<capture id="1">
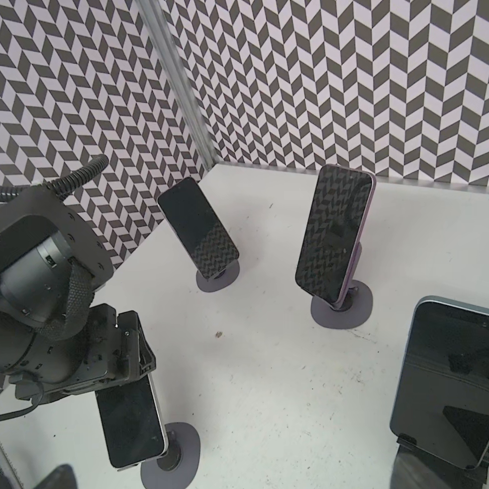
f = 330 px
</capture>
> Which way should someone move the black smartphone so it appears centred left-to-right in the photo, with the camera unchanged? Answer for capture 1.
Left.
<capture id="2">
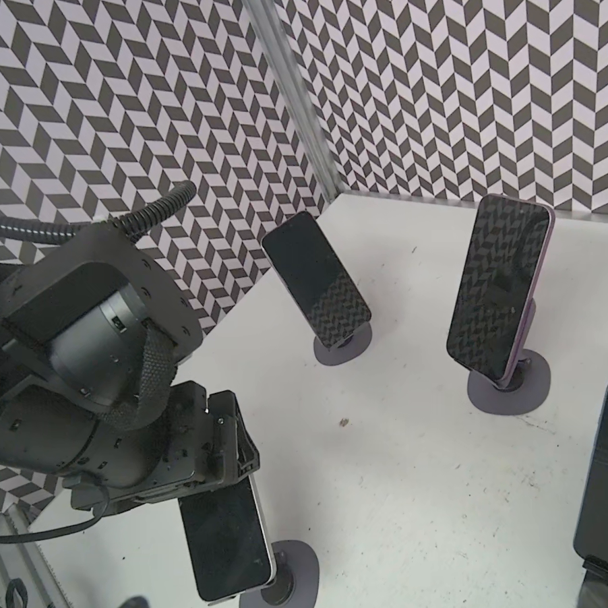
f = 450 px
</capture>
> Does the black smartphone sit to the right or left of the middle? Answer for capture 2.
Right.
